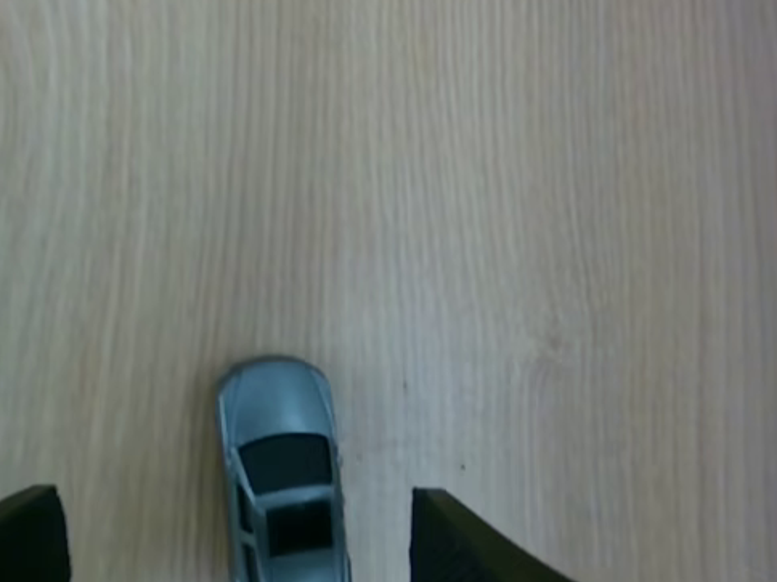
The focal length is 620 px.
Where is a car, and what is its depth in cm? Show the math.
Position in the image: (275, 401)
Opposite edges: (228, 514), (343, 505)
Apparent span = sqrt((343 - 228)**2 + (514 - 505)**2) = 115 px
Actual span ~ 2.5 cm
Depth = focal length * actual span / apparent span = 620 * 2.5 / 115 = 13.5 cm
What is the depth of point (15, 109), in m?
0.144
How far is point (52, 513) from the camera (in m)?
0.111
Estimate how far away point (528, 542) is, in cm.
16.7
